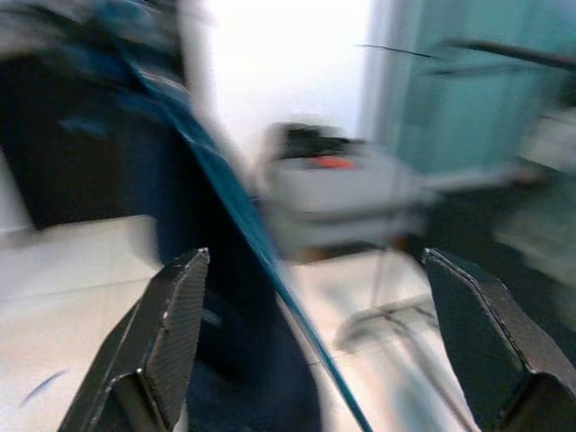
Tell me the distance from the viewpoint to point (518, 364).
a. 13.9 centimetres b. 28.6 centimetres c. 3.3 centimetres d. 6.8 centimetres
d. 6.8 centimetres
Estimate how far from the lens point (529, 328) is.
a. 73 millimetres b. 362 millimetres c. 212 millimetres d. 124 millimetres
a. 73 millimetres
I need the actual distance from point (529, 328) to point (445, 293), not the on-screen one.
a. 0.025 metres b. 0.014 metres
a. 0.025 metres
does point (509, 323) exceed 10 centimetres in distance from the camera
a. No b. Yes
a. No
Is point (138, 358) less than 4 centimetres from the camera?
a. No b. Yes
a. No
